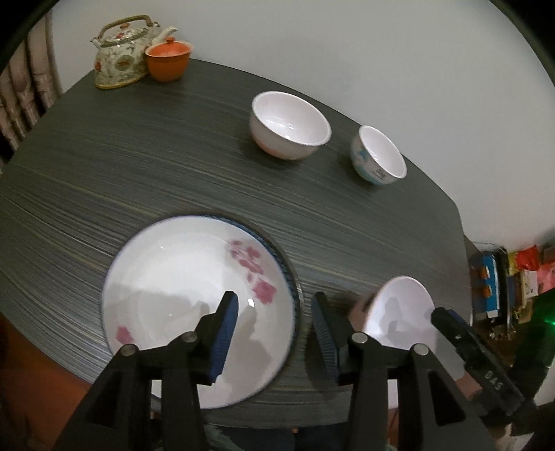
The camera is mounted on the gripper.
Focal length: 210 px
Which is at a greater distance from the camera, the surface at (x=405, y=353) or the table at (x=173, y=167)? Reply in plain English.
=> From the camera's viewpoint, the farther of the surface at (x=405, y=353) and the table at (x=173, y=167) is the table at (x=173, y=167).
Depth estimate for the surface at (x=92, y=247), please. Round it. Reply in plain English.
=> In this image, the depth of the surface at (x=92, y=247) is roughly 16cm.
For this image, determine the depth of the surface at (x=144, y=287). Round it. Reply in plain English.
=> Relative to the camera, the surface at (x=144, y=287) sits at a depth of 16cm.
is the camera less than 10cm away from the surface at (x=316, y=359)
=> no
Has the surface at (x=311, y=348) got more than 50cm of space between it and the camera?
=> no
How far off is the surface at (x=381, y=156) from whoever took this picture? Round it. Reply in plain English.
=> The surface at (x=381, y=156) lies at roughly 35cm from the camera.
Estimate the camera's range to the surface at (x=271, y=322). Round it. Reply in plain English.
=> The depth of the surface at (x=271, y=322) is 19cm.
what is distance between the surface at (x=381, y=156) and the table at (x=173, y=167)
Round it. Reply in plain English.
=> The surface at (x=381, y=156) and the table at (x=173, y=167) sit about 35cm from each other.
